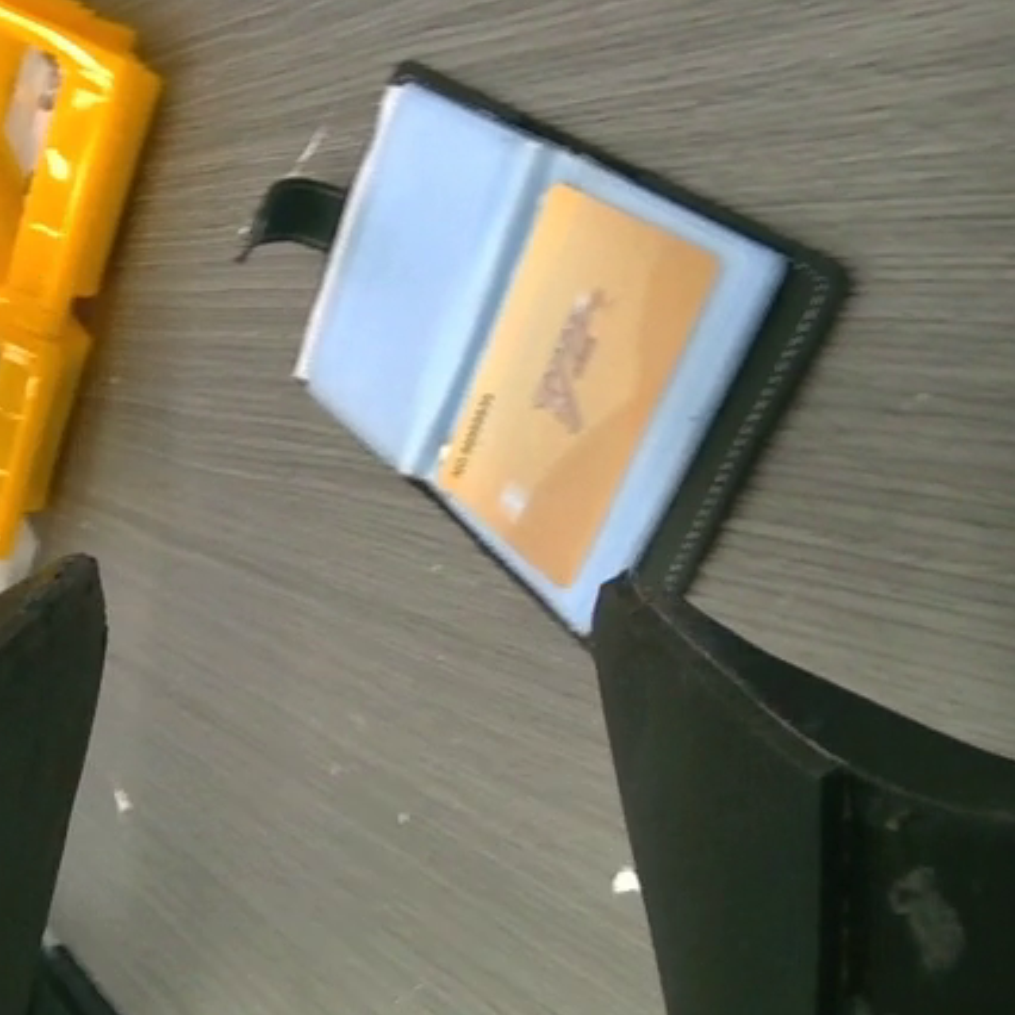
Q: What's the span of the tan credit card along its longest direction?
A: 85 mm
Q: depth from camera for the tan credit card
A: 235 mm
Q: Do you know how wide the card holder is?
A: 99 mm
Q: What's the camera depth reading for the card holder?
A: 246 mm
